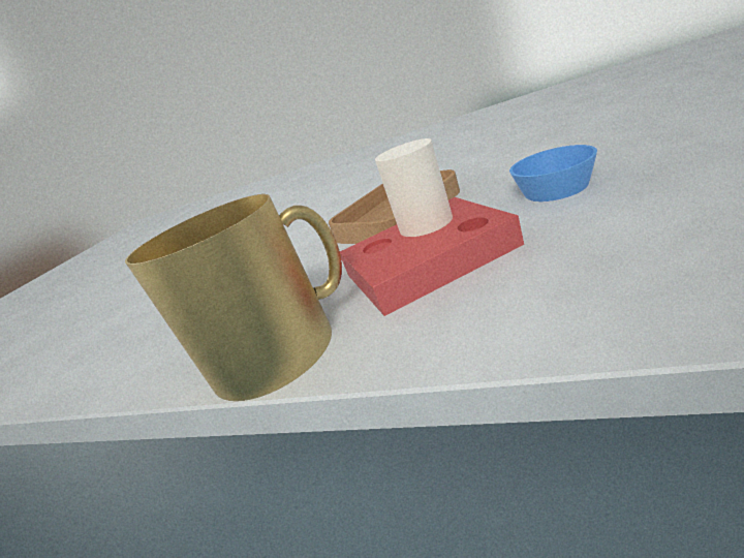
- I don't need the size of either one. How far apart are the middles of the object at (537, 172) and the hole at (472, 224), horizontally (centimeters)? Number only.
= 12.3
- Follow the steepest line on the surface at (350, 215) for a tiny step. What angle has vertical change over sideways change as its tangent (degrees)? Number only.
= 89
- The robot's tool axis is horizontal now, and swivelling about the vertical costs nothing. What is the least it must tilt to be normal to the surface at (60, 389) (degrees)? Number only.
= 90
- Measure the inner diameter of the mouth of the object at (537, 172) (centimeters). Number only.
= 6.9
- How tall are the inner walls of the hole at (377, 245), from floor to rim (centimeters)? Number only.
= 0.4
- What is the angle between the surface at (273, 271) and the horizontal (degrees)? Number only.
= 90
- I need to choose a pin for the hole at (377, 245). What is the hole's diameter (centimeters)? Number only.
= 2.6
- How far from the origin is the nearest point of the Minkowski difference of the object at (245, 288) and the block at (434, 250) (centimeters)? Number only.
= 1.4
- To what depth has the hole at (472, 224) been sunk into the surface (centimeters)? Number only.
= 0.9
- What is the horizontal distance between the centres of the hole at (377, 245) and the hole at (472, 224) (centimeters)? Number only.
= 8.1
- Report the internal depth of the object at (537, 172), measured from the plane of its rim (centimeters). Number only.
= 2.6
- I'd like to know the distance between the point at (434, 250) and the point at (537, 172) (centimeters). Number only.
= 18.2
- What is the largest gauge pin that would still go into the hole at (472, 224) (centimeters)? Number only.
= 2.4
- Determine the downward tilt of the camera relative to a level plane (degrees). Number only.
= 25
